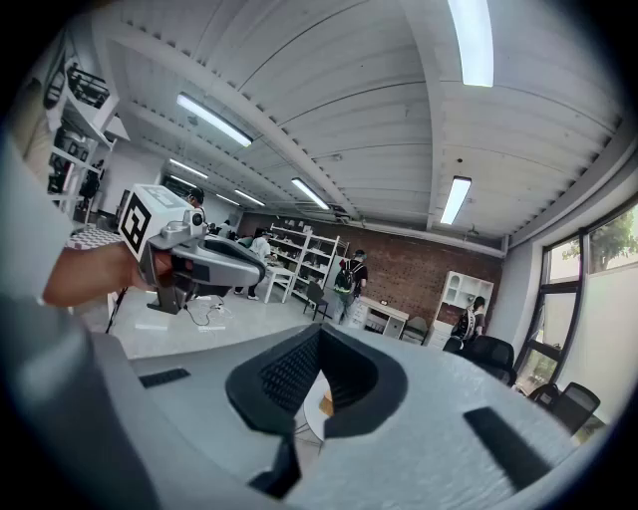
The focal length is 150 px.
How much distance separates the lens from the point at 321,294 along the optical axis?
3045 millimetres

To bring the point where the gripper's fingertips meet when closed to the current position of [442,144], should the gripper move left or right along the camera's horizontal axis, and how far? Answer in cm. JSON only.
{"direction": "right", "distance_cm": 121.0}

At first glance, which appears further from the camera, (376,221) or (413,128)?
(376,221)

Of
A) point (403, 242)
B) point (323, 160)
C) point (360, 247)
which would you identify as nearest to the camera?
point (323, 160)

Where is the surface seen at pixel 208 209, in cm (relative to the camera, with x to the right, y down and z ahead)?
(-451.6, -165.8, 512.8)

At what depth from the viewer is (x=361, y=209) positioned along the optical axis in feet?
13.010

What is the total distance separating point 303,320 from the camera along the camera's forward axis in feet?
9.794

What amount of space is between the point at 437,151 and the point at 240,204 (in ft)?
21.568

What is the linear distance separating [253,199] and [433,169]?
5.317 m

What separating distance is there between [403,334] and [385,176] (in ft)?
10.574

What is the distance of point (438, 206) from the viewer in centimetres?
234.4

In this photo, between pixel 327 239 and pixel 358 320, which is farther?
pixel 327 239

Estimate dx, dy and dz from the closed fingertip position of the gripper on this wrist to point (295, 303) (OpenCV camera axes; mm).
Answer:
(-659, 1351, 3721)

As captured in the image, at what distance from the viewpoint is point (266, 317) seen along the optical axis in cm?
257.8

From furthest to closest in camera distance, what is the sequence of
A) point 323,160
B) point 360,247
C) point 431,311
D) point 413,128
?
point 360,247, point 431,311, point 323,160, point 413,128

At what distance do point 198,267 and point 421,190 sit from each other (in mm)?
2914

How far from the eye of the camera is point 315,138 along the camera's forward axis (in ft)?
6.106

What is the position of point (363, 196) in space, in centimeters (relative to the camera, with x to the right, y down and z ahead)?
(95.8, -121.1, 318.5)

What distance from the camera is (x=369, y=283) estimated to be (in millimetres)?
3786

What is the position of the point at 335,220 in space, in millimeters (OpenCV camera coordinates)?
(468, -950, 4660)

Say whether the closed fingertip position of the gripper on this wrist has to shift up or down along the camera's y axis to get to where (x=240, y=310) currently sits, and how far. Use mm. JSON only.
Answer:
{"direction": "down", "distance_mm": 1028}

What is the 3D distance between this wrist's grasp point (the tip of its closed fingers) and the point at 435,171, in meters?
2.156

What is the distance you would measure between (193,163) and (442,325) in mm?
8381

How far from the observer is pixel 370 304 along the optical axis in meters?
3.164

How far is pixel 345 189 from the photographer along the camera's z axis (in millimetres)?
3152

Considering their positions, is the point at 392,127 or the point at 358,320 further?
the point at 358,320

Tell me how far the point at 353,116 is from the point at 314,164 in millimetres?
1265
